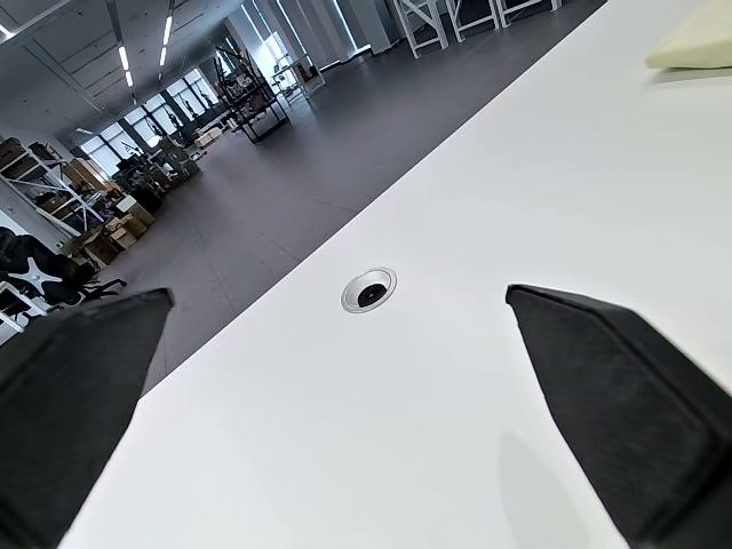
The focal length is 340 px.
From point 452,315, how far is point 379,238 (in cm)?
19.6

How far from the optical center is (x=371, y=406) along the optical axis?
26.4 cm

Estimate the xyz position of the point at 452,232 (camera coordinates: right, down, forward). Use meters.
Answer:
(0.095, -0.067, 0.390)

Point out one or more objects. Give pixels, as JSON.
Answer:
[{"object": "shirt", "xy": [694, 44]}]

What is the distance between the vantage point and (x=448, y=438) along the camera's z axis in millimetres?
215

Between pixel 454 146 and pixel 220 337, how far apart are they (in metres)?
0.47

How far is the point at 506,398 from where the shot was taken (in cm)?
21.6

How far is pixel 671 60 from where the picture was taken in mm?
390

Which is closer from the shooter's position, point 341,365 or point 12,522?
point 12,522

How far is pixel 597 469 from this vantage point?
64 millimetres

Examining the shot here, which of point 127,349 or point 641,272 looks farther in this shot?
point 641,272

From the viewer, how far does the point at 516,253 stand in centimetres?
31.3

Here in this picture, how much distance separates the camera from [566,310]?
0.07 meters

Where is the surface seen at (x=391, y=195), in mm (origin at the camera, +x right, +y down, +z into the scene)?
(38, -154, 547)

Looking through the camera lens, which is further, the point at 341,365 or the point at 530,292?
the point at 341,365

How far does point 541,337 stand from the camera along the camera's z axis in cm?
8.3

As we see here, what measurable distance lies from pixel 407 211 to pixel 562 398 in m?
0.42

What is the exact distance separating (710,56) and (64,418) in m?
0.57
